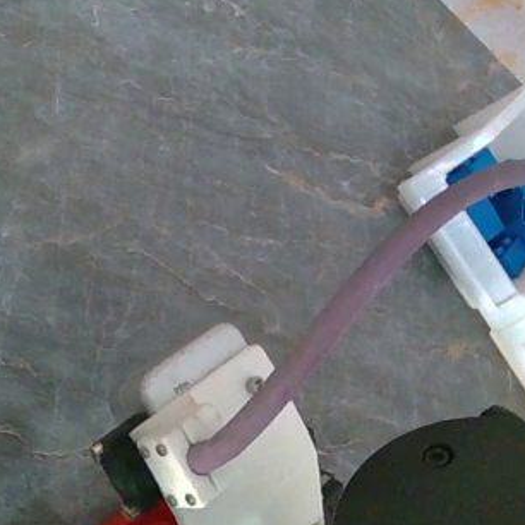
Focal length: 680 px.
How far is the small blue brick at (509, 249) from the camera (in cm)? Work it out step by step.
Physical size ≈ 3.0 cm
Endpoints: (500, 235), (522, 269)
Size in pixels = sqrt((522 - 500)^2 + (269 - 235)^2) = 40 px
Depth = focal length * physical size / size in pixels = 680 * 3.0 / 40 = 51.0 cm
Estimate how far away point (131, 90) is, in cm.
37.3
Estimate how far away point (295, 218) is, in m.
0.417
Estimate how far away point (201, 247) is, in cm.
36.5
